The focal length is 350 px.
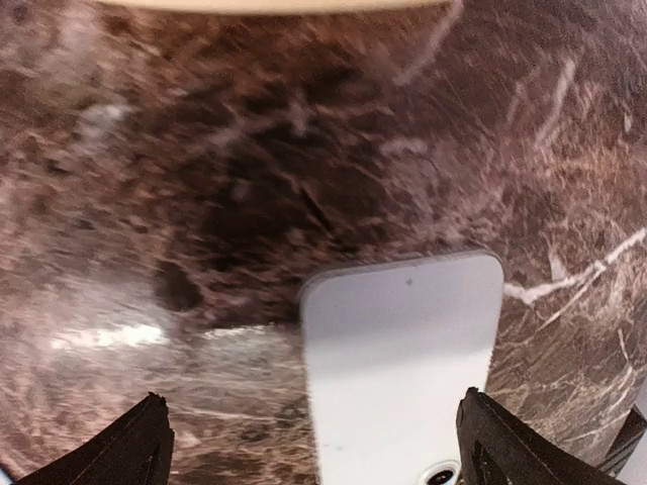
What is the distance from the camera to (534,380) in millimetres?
136

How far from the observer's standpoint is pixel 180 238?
9.5 cm

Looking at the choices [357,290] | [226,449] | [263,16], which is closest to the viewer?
[263,16]

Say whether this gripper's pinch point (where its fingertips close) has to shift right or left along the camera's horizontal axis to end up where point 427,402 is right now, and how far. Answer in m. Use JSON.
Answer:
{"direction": "right", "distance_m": 0.044}

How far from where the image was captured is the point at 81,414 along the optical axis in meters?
0.11

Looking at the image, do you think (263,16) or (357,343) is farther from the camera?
(357,343)

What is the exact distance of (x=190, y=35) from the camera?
7.9 centimetres

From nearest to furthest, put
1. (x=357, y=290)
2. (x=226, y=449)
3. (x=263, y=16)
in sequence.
(x=263, y=16) → (x=357, y=290) → (x=226, y=449)

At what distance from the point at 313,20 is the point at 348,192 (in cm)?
5.0

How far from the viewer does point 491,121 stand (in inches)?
3.81

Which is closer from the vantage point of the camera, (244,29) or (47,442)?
(244,29)

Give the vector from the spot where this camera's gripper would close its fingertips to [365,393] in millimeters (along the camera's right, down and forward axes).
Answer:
(18, 1, 21)

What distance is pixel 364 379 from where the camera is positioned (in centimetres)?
11.2

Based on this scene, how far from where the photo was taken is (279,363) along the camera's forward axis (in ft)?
0.37

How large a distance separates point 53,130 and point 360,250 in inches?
4.00

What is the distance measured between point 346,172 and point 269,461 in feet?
0.39

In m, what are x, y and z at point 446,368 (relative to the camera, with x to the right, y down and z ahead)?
(0.049, 0.046, 0.116)

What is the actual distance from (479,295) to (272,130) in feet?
0.27

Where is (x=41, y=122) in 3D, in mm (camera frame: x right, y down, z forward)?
(-83, -37, 78)

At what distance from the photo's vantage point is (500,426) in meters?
0.07

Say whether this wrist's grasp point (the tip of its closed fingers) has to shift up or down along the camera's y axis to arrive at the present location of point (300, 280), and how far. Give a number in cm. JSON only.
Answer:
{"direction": "up", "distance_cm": 4.1}

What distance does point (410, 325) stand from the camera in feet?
0.35

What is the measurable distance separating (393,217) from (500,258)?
4.6cm

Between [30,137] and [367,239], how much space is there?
11.1cm

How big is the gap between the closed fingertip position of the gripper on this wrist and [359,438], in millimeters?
42

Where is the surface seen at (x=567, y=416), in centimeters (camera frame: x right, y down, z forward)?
(15.5, 10.6, 15.5)

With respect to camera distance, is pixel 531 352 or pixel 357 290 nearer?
pixel 357 290
